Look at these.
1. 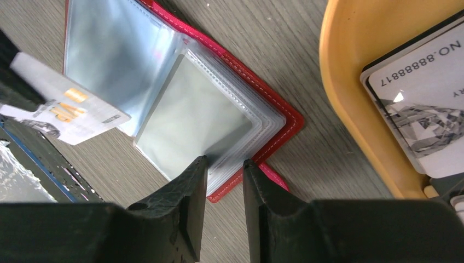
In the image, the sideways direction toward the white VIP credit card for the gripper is right.
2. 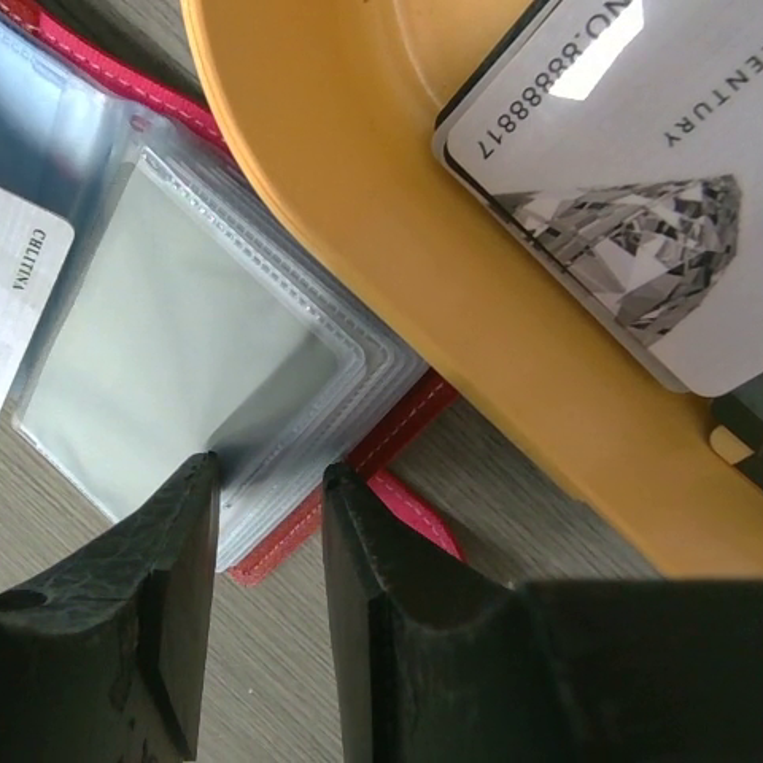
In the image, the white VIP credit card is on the right.
